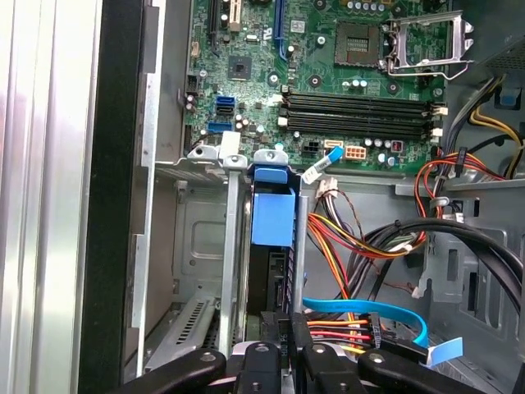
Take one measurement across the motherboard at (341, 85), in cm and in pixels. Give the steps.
True size ≈ 24.6 cm
Endpoints: (186, 84), (444, 86)
Apparent size = √((444 - 186)² + (86 - 84)²) = 258 px
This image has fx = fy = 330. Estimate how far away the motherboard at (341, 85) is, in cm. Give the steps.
Distance = focal length × true size / apparent size = 330 × 24.6 / 258 = 31.5 cm
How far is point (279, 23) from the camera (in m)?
0.30
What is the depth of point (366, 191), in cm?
32.0
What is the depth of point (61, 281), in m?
0.32
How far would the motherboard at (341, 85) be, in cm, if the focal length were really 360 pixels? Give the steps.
Distance = focal length × true size / apparent size = 360 × 24.6 / 258 = 34.3 cm
